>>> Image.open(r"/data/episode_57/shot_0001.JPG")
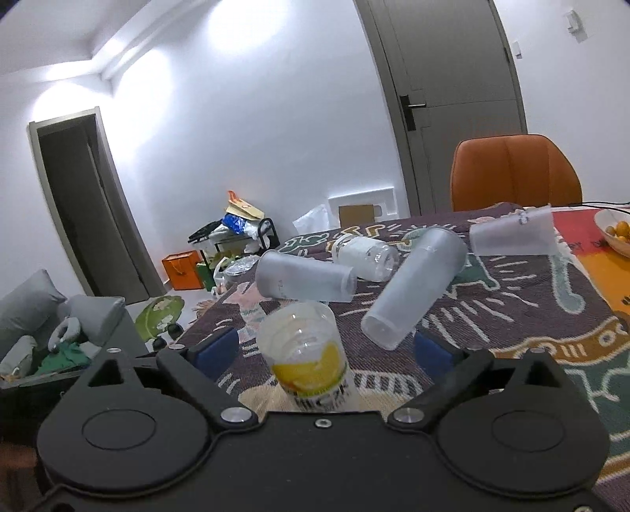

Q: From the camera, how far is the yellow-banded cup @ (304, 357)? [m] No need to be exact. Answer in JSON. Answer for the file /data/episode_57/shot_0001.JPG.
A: {"result_m": 0.2}
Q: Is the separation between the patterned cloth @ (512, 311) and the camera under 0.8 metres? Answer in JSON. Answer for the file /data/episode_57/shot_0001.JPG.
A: {"result": true}
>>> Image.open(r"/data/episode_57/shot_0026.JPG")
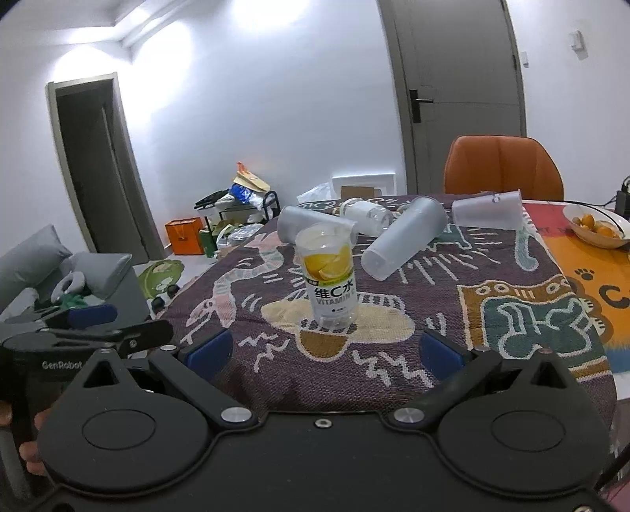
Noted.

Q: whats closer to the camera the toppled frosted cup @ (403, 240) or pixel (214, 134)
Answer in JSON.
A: {"result": "toppled frosted cup @ (403, 240)"}
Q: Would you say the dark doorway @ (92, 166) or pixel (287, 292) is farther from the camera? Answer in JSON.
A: {"result": "dark doorway @ (92, 166)"}
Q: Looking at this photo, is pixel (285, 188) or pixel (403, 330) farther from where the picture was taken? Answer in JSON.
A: {"result": "pixel (285, 188)"}
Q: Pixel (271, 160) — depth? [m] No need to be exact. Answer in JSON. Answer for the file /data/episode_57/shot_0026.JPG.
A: {"result_m": 2.1}
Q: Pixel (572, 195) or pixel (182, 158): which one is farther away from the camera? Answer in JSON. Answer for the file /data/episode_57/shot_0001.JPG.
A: {"result": "pixel (182, 158)"}
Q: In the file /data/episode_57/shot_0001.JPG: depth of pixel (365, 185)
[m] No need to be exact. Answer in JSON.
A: {"result_m": 1.9}
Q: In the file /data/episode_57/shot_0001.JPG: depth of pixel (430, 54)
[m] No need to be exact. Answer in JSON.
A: {"result_m": 1.4}
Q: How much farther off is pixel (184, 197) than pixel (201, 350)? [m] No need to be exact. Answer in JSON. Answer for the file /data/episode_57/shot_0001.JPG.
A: {"result_m": 2.2}
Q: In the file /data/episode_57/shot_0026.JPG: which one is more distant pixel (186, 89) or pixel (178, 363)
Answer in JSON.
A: {"result": "pixel (186, 89)"}
